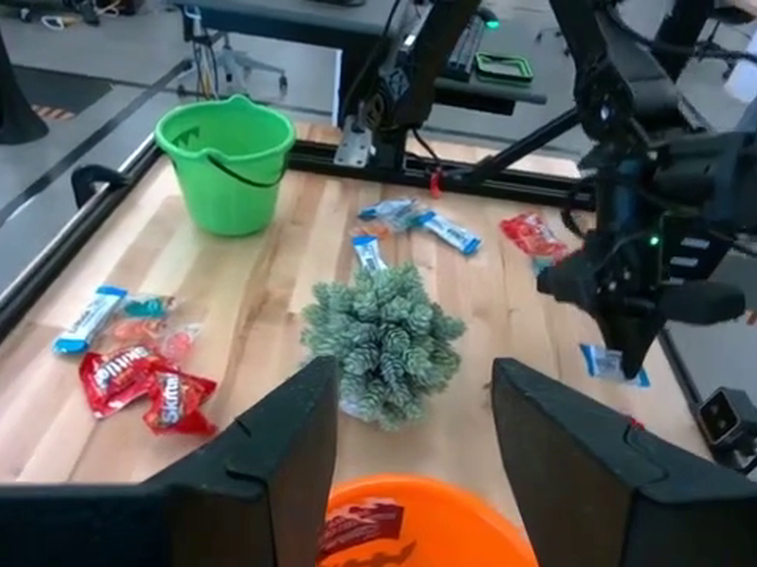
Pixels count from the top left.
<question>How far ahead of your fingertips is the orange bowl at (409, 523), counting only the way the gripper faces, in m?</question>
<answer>0.16 metres</answer>
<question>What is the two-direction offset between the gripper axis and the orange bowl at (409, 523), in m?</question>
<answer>right: 0.01 metres, down: 0.19 metres</answer>
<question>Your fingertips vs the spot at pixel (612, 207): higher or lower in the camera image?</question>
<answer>lower</answer>
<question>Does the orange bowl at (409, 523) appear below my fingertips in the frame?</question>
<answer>yes</answer>
